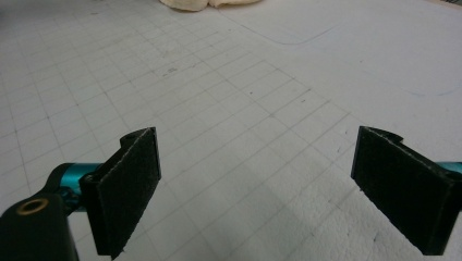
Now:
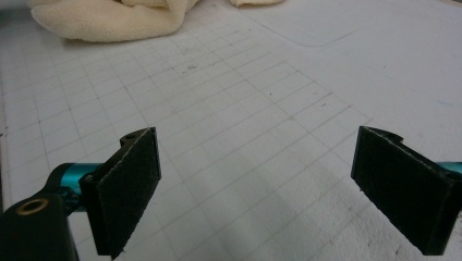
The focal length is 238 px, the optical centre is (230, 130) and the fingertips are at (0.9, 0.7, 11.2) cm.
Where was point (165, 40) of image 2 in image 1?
[145, 44]
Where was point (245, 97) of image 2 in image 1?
[226, 97]
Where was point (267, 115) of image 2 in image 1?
[248, 114]
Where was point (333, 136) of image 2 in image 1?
[313, 131]
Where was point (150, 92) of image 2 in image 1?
[131, 96]
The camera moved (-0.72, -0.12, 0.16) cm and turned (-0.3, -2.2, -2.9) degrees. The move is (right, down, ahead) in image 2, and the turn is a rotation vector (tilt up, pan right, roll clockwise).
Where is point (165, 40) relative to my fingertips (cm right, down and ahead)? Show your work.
In image 1: (145, 44)
Lens distortion: small
With the camera's turn undone = (145, 44) rotated by (0.3, 2.2, 2.9) degrees = (159, 40)
Shift in x = 159 − 165 = -6 px, too small to triangulate
Estimated depth ≈ 26.6 cm
Right of the camera = (x − centre x) × depth ÷ focal length = (165 − 230) × 26.6 ÷ 238 = -7.3 cm
Down from the camera = (y − centre y) × depth ÷ focal length = (40 − 130) × 26.6 ÷ 238 = -10.1 cm
From the fingertips = (right, down, depth) − fingertips = (-7.3, -10.1, 26.6) − (0.9, 0.7, 11.2) = (-8.2, -10.8, 15.4) cm
Between the fingers? no
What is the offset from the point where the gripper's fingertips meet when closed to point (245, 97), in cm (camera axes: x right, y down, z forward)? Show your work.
In image 1: (226, 97)
Lens distortion: small
With the camera's turn undone = (226, 97) rotated by (0.3, 2.2, 2.9) degrees = (237, 96)
Shift in x = 237 − 245 = -8 px, too small to triangulate
Estimated depth ≈ 20.2 cm
Right of the camera = (x − centre x) × depth ÷ focal length = (245 − 230) × 20.2 ÷ 238 = 1.3 cm
Down from the camera = (y − centre y) × depth ÷ focal length = (97 − 130) × 20.2 ÷ 238 = -2.8 cm
From the fingertips = (right, down, depth) − fingertips = (1.3, -2.8, 20.2) − (0.9, 0.7, 11.2) = (0.4, -3.5, 9.0) cm
Between the fingers? no
